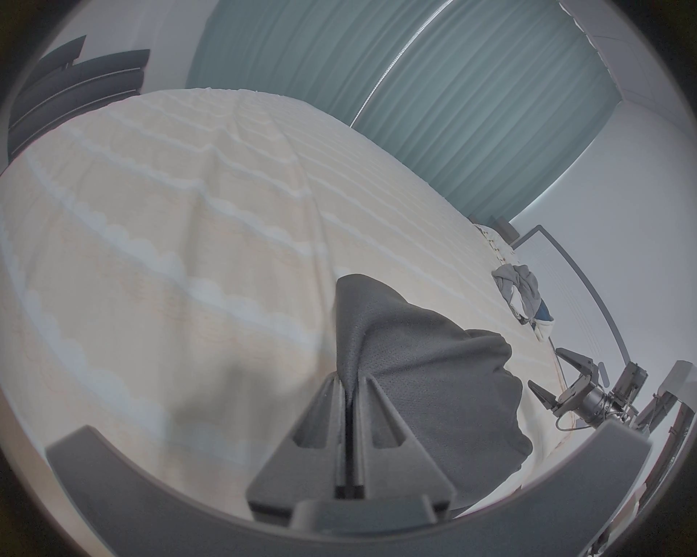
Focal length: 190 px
What is the distance between the camera and point (x=420, y=153)? In millimetres, please.
1255 millimeters
What is the distance between the camera and point (x=315, y=215)? In millimetres, please.
194 millimeters
What is the distance between the camera and point (x=290, y=179)? In millimetres, please.
215 millimeters
What is the distance between the camera and point (x=299, y=363)? In millimetres, please.
108 millimeters
